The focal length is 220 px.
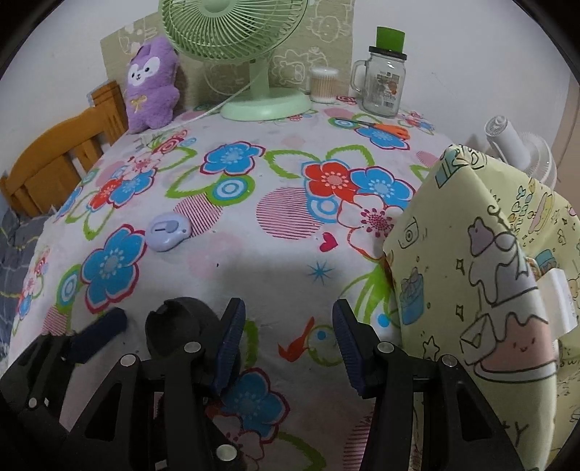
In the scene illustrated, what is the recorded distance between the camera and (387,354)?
0.068 m

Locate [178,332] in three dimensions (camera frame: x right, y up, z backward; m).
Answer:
(-0.065, -0.050, -0.114)

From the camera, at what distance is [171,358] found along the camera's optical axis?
67 millimetres

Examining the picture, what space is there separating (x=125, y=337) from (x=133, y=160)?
0.284m

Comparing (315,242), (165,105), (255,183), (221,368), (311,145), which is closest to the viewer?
(221,368)

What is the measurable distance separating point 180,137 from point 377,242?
0.332 m

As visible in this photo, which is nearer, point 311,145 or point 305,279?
point 305,279

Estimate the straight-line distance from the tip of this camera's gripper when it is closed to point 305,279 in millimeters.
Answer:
27

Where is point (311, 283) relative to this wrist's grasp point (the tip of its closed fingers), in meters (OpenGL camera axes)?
(0.014, 0.013, -0.018)

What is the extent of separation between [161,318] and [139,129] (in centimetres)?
44.3

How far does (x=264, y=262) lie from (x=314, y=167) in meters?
0.128

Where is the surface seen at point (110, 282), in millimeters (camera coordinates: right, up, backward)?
(-153, -29, -147)

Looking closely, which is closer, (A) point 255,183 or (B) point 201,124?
(A) point 255,183

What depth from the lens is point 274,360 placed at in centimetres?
11.7

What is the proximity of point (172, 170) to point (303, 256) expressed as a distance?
0.660ft

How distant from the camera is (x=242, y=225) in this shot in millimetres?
179

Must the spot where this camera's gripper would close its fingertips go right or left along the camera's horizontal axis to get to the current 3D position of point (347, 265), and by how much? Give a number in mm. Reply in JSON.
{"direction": "right", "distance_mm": 41}

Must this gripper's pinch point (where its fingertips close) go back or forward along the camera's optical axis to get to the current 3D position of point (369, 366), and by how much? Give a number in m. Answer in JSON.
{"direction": "back", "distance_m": 0.062}

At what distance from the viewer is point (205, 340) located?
81 mm

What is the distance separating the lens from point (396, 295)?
0.129m

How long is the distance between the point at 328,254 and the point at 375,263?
36 millimetres

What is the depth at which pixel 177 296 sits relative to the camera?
0.464 feet

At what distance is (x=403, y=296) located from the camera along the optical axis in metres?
0.116

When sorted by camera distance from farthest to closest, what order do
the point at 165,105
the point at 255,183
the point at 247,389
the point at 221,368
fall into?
1. the point at 165,105
2. the point at 255,183
3. the point at 247,389
4. the point at 221,368

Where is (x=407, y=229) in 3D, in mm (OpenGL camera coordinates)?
(67, 11, -113)

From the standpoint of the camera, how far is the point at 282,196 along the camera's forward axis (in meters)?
0.200

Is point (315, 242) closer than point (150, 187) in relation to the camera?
Yes
